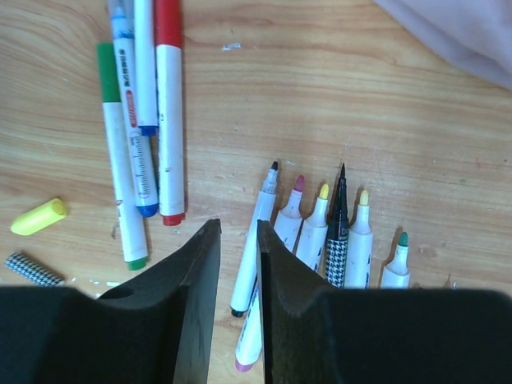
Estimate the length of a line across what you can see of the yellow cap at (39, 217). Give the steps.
True span ≈ 3.5 cm
Opposite edges: (11, 231), (64, 205)
Apparent span = √((64 - 11)² + (231 - 205)²) = 59 px
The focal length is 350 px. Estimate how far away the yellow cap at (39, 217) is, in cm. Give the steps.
Depth = focal length × true span / apparent span = 350 × 3.5 / 59 = 20.8 cm
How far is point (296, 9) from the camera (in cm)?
17.1
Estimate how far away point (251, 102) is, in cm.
18.1
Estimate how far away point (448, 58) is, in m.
0.16
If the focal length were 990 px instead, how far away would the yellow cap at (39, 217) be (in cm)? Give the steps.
Depth = focal length × true span / apparent span = 990 × 3.5 / 59 = 58.7 cm
